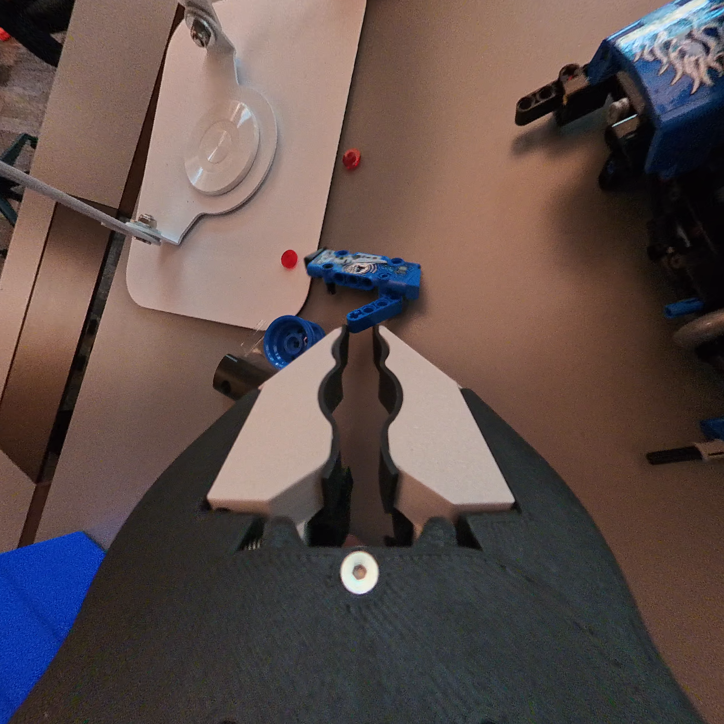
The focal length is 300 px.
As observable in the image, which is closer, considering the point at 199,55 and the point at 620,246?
the point at 620,246

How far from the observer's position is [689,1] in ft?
0.28

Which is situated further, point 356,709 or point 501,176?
point 501,176

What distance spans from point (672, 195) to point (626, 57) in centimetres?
4.8

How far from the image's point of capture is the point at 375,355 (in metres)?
0.13

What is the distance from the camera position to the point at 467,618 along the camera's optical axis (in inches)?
1.74

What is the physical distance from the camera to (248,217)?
0.657 feet

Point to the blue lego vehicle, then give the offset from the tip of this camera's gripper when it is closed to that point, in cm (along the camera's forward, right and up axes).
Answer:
[674, 102], offset (-6.9, 8.4, 5.5)

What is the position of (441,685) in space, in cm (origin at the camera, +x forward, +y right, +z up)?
(3.9, 1.0, -4.1)

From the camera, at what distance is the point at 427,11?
16.7cm

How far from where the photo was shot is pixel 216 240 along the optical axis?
20.9 cm

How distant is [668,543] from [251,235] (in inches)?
10.21

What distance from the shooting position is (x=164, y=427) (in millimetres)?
221

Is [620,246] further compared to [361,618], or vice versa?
[620,246]

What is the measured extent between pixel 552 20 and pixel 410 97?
7.0 centimetres

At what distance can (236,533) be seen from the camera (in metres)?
0.06

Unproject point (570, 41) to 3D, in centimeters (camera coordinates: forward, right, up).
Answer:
(14.1, 9.7, 14.9)

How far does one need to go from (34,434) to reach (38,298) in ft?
0.42
